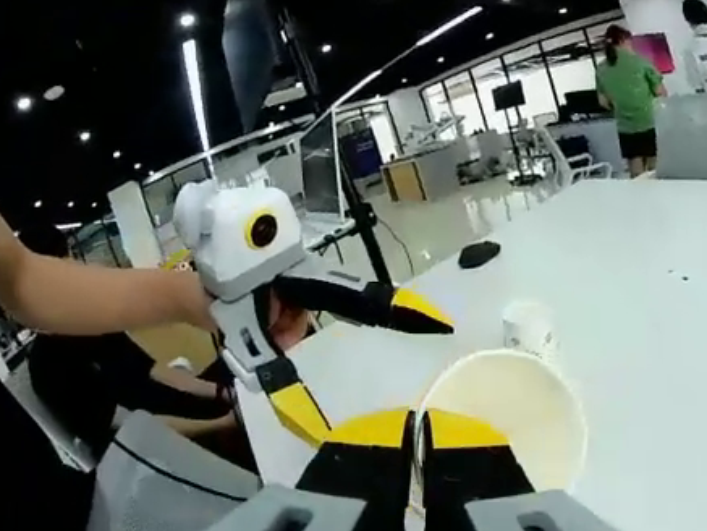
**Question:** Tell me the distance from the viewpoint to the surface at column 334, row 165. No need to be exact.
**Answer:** Around 713 mm

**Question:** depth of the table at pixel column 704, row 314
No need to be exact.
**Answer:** Around 253 mm

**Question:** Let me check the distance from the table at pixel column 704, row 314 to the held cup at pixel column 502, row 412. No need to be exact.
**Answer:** Around 393 mm

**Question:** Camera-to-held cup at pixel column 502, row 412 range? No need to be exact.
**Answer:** Around 122 mm

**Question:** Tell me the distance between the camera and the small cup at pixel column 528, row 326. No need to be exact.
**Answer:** Around 305 mm

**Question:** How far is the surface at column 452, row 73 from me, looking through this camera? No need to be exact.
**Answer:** Around 5087 mm

